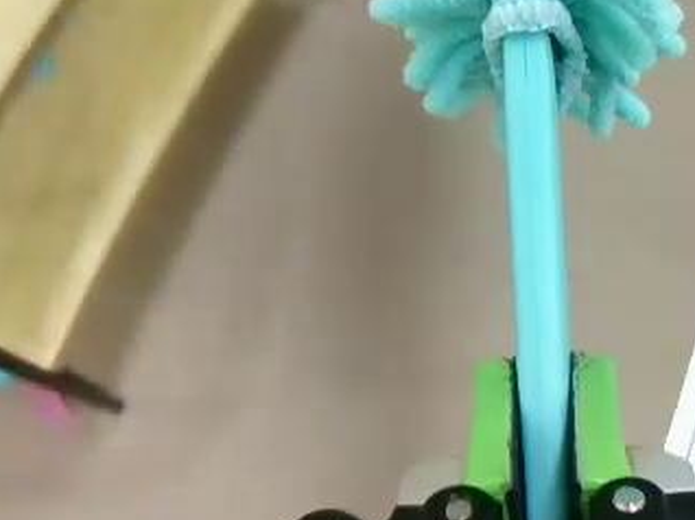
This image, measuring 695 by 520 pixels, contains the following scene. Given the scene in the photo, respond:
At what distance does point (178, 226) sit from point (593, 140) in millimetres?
349

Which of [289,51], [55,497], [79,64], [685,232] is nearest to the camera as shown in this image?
[79,64]

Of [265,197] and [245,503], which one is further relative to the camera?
[265,197]

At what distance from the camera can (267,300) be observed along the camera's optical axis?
0.60 metres

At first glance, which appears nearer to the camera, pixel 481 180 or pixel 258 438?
pixel 258 438

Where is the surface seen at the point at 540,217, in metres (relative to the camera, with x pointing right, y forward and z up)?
(0.032, 0.130, 0.007)

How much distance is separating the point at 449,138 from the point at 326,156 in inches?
3.97

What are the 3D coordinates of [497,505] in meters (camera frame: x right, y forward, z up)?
(0.020, 0.107, -0.035)

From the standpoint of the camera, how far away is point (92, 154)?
0.46 meters

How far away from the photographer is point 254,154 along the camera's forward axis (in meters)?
0.64

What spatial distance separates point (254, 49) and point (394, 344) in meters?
0.28

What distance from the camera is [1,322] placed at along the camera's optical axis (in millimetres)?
434

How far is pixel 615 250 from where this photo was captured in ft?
2.01

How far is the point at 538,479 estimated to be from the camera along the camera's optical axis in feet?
0.41

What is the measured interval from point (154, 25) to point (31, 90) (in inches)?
3.52

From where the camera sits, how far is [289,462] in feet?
1.87

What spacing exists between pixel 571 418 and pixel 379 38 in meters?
0.58

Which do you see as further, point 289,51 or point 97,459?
point 289,51

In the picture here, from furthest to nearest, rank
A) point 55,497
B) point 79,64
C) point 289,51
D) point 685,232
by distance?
point 289,51, point 685,232, point 55,497, point 79,64

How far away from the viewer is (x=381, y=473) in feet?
1.86

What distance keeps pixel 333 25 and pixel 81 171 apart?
0.975 feet

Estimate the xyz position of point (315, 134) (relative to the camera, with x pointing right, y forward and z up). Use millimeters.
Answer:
(-27, 640, 101)

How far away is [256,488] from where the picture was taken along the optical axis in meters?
0.56
